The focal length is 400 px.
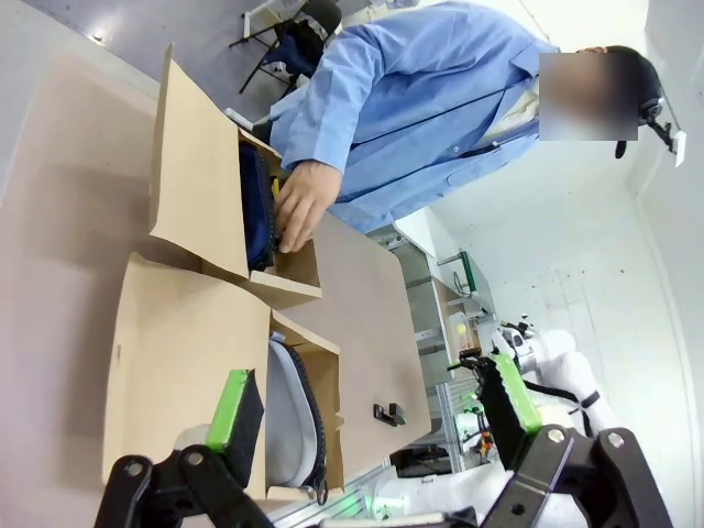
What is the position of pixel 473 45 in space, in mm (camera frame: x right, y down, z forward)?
(228, -419, 642)

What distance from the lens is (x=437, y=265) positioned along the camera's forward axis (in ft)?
7.18

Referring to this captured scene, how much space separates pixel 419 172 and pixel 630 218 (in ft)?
10.11

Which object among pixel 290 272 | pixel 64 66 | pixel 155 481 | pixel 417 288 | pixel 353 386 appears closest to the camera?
pixel 155 481

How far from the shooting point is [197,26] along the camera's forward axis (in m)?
1.95

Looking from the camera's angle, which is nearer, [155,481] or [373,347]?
[155,481]

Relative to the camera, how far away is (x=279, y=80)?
267.3 centimetres

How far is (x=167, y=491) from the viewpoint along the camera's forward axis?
8.1cm

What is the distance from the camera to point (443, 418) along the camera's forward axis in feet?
6.26

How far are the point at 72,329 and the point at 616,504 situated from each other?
436 millimetres

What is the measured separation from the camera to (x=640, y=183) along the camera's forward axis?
9.212 ft

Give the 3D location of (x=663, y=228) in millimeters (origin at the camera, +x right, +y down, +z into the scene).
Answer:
(2557, -340, 2552)

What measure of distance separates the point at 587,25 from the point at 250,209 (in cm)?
278.2

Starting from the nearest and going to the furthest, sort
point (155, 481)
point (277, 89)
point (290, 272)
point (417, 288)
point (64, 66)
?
point (155, 481) < point (64, 66) < point (290, 272) < point (417, 288) < point (277, 89)

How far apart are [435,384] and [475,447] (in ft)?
1.56

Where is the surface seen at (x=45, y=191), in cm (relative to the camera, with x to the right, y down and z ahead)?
(-32.8, -8.3, 33.3)

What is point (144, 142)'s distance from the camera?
1.591ft

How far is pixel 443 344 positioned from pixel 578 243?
76.97 inches

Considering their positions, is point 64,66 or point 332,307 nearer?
point 64,66

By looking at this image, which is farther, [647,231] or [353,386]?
[647,231]

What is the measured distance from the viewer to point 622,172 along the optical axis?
2.86 metres

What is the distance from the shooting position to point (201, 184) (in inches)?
16.65

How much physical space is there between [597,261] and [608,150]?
3.079 feet
